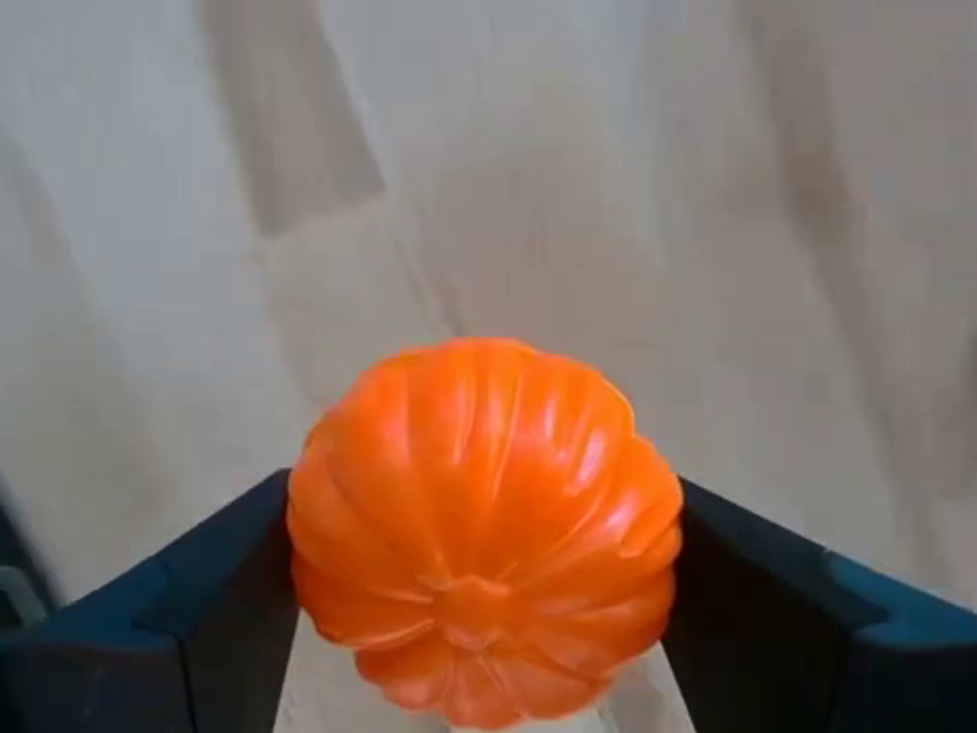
Question: Check whether the orange ribbed toy pumpkin seen at (479,525) measures more than 3 cm from side to side.
a) No
b) Yes
Answer: b)

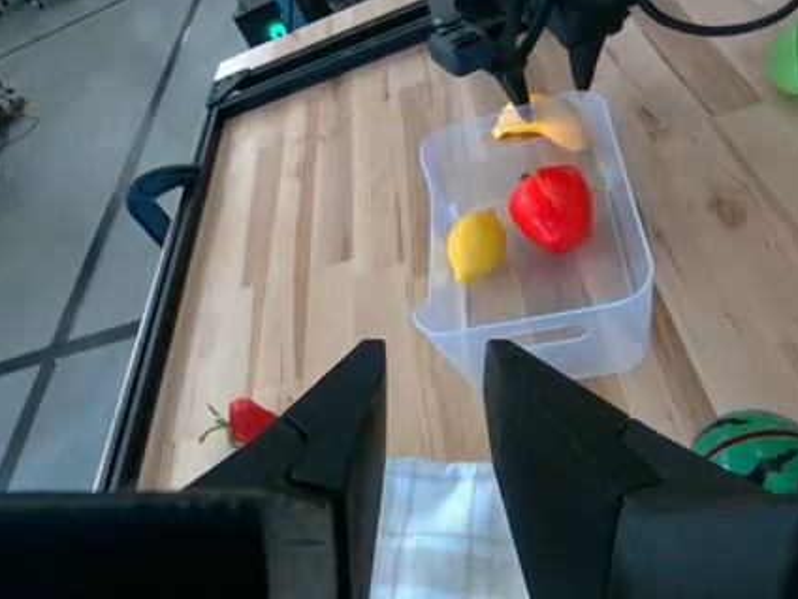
Question: Check whether the yellow lemon seen at (478,245) measures more than 2.3 cm from side to side.
a) No
b) Yes
Answer: b)

